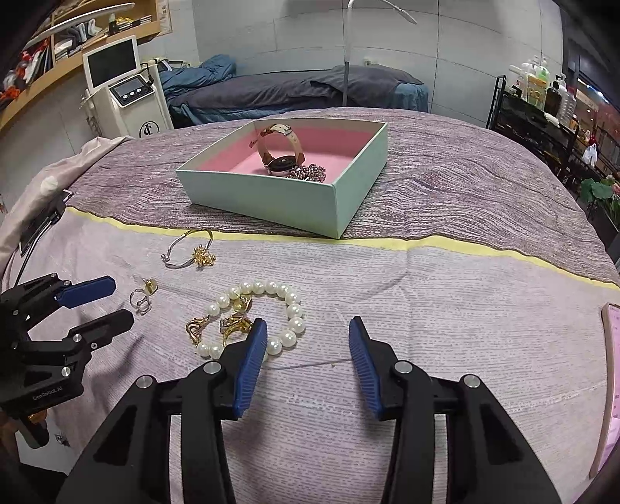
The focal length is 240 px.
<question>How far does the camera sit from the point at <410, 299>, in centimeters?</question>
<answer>approximately 13.4 cm</answer>
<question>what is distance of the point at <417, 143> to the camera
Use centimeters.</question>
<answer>approximately 27.5 cm</answer>
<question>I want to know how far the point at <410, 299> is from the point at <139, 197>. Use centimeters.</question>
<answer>approximately 38.3 cm</answer>
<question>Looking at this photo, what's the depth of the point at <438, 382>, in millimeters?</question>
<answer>approximately 66 mm</answer>
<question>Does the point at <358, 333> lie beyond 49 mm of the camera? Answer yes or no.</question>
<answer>yes</answer>
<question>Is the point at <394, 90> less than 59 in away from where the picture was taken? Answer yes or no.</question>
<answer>yes</answer>
